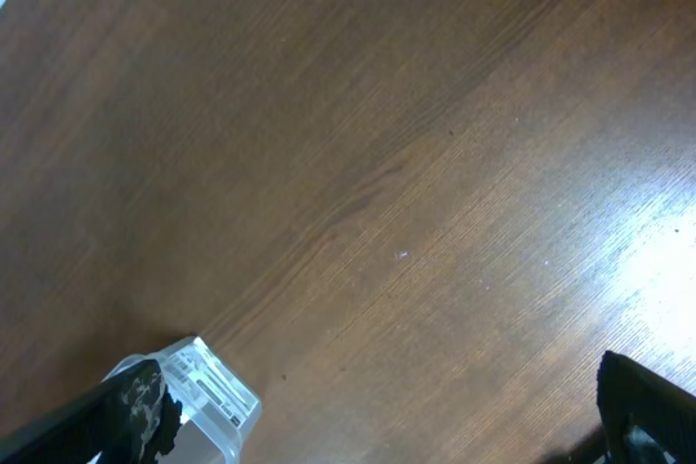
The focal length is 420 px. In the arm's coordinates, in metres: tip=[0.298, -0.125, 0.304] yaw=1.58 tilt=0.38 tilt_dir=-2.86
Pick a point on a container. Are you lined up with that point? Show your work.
Container: at (221, 404)
Going straight down, the gripper lands at: (402, 246)
Offset right in the image ≈ -0.161 m
Offset up in the image ≈ -0.141 m
Image right, in the arm's axes = (cos(yaw), sin(yaw)) = (cos(1.58), sin(1.58)) = (-0.009, 1.000)
Image up, in the arm's axes = (-sin(yaw), cos(yaw)) = (-1.000, -0.009)
Move = offset right × image right + offset up × image up = -0.161 × (-0.009, 1.000) + (-0.141) × (-1.000, -0.009) = (0.142, -0.160) m
New position = tip + move = (0.298, -0.125) + (0.142, -0.160) = (0.440, -0.285) m
Length of the move = √(0.142² + (-0.160)²) = 0.214 m
Lined up (within 0.02 m)? 0.214 ≥ 0.02, so no
